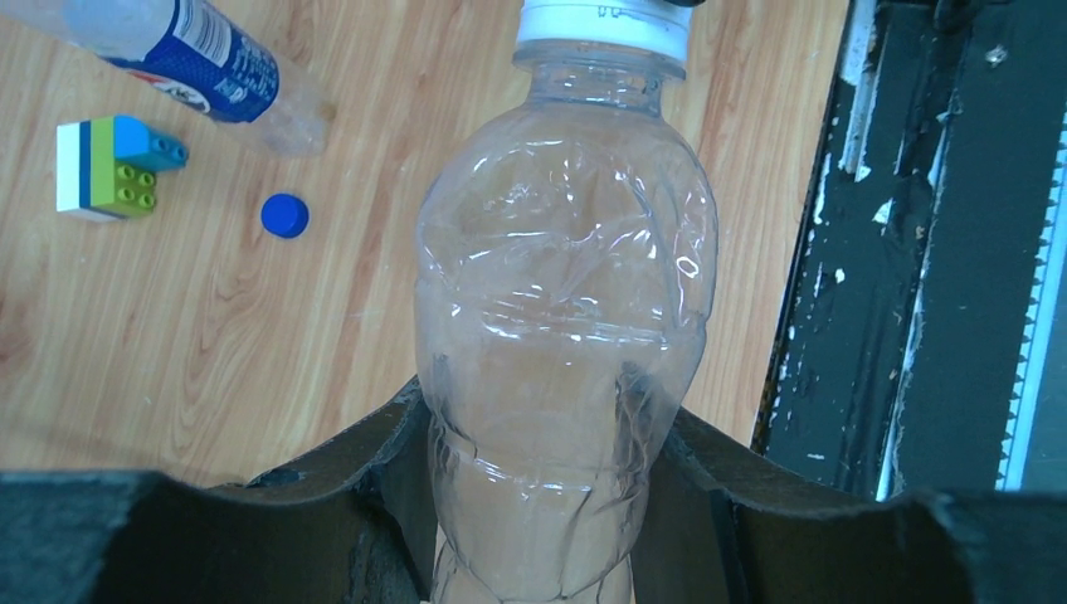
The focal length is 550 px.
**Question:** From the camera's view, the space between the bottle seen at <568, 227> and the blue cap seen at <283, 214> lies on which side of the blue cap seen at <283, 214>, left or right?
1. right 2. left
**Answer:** 1

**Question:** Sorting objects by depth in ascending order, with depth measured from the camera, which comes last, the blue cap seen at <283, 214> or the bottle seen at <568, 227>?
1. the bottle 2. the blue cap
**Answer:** 2

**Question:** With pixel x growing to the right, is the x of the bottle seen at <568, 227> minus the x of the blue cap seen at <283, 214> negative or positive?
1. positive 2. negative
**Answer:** 1

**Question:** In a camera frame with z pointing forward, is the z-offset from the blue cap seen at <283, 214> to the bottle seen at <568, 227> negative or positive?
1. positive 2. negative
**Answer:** 2

